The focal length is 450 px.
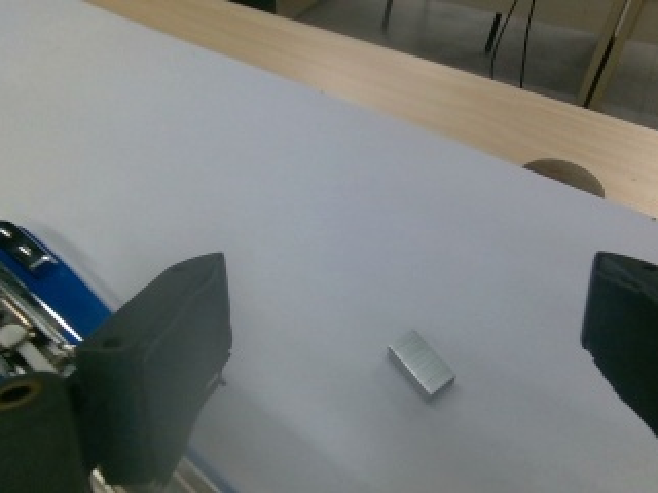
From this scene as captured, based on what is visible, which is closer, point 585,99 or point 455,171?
point 455,171

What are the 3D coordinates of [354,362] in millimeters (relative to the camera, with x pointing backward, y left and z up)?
(-170, -10, -44)

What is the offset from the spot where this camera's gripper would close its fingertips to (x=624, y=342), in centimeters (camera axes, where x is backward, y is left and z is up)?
(3.3, -3.6, -1.2)

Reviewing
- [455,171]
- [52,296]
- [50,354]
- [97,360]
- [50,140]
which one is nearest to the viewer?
[97,360]

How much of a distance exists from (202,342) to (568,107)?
298 millimetres

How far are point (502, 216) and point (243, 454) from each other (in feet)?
0.49

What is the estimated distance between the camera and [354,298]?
18.8cm

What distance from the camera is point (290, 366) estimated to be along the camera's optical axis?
17.2 cm

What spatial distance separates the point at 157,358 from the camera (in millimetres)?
69

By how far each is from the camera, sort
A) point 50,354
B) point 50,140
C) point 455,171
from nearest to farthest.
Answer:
1. point 50,354
2. point 455,171
3. point 50,140

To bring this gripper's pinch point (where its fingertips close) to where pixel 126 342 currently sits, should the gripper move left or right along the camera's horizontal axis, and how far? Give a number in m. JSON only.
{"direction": "left", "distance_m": 0.048}

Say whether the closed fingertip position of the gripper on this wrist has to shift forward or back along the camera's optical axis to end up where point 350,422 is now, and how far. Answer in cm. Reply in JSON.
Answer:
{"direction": "forward", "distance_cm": 4.5}

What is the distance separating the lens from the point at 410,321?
17.8cm

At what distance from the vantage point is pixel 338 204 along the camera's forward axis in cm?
22.2

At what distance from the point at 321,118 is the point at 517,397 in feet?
0.61

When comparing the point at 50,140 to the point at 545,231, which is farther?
the point at 50,140

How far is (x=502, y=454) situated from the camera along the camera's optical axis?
0.14m

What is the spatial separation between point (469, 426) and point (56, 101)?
31.4 cm

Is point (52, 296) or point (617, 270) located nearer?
point (617, 270)

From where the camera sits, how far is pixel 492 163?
230 millimetres

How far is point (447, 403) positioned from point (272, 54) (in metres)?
0.31

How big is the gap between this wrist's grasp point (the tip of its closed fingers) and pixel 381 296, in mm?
77

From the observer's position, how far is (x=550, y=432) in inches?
5.73

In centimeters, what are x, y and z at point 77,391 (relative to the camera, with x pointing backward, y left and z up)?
(-6.6, 3.6, -2.1)

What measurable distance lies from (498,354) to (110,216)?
195 mm

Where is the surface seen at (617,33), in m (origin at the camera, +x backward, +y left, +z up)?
(-1.075, -0.739, 0.546)

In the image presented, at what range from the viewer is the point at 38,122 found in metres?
0.29
